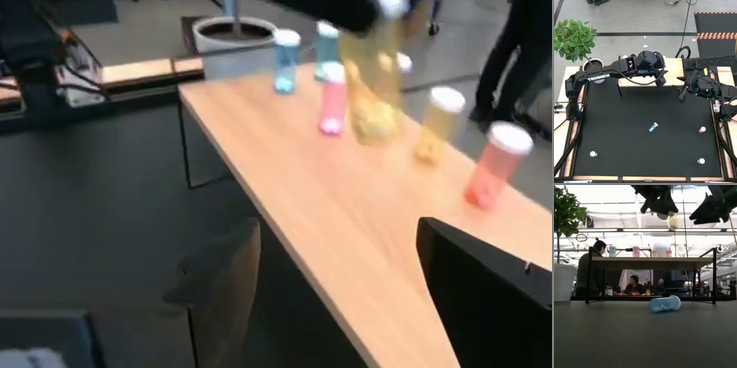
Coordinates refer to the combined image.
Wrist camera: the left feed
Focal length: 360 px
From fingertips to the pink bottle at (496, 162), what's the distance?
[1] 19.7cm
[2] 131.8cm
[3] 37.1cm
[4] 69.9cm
[1] 19.7cm
